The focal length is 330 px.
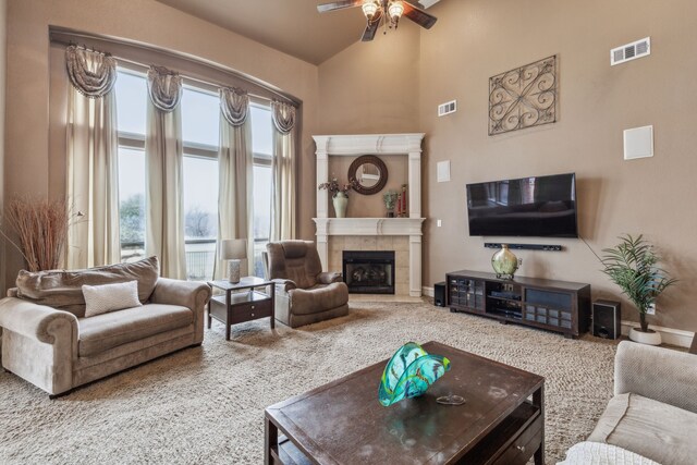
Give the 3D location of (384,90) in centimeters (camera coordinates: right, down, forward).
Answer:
(64, -248, 570)

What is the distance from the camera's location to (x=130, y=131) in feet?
13.6

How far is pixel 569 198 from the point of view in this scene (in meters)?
3.83

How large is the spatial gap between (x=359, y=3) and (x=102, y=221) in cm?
371

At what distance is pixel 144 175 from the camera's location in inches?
167

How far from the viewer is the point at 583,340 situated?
3396mm

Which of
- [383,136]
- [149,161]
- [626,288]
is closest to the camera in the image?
[626,288]

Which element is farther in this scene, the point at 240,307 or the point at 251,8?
the point at 251,8

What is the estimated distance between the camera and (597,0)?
3.74 metres

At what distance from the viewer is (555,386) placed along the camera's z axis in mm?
2439

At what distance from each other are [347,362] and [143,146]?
375cm

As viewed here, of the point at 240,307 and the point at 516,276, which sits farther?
the point at 516,276

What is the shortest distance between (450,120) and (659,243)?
3.08 m

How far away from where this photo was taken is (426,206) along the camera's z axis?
555 centimetres

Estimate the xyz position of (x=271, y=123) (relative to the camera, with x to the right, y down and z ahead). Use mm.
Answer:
(-1336, -1895, 5660)

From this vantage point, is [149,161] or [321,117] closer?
[149,161]

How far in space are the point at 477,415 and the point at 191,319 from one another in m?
2.67

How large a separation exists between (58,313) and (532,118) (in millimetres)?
5298

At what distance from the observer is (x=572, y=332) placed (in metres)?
3.43

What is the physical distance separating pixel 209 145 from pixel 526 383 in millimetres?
4892

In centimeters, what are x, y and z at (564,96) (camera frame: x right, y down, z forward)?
(266, -168, 400)

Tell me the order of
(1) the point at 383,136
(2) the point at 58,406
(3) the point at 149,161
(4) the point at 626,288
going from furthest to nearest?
1. (1) the point at 383,136
2. (3) the point at 149,161
3. (4) the point at 626,288
4. (2) the point at 58,406

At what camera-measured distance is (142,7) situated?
13.2 ft
